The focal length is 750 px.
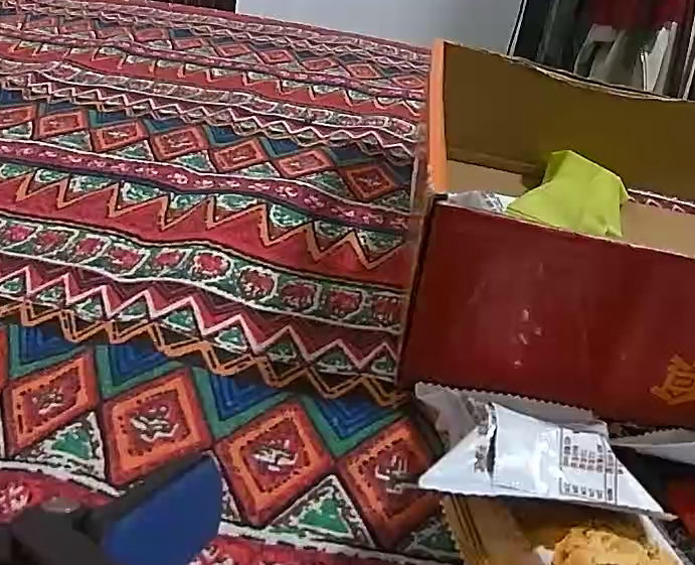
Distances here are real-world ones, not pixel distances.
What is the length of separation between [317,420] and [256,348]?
0.04m

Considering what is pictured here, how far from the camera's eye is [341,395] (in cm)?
24.8

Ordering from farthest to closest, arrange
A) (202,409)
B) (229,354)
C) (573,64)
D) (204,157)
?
(573,64) > (204,157) > (229,354) > (202,409)

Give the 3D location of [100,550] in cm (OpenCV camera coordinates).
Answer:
(-3.2, 3.3, 8.7)

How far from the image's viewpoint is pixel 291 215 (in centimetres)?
35.0

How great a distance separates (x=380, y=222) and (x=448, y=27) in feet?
5.56

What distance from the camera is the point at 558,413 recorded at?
24.1 cm

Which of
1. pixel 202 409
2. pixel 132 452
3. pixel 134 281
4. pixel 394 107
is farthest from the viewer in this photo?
pixel 394 107

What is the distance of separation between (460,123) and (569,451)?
0.28 meters

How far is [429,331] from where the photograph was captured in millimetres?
239

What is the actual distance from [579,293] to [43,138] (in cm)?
30.2

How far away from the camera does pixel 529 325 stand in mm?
233

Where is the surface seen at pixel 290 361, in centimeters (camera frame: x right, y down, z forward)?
(-2.0, 2.7, 26.0)

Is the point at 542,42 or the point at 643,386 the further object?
the point at 542,42

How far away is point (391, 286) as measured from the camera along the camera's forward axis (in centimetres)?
31.1

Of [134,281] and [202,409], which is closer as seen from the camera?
[202,409]

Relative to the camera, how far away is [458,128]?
0.43 metres

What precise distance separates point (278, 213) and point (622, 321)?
176mm

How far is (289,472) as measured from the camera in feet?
0.71

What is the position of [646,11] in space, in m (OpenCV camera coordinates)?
(0.620, -0.580, 1.435)

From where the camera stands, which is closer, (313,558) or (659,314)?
(313,558)

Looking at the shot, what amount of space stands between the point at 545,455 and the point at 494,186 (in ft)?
0.84

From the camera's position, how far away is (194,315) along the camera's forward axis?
0.894 feet
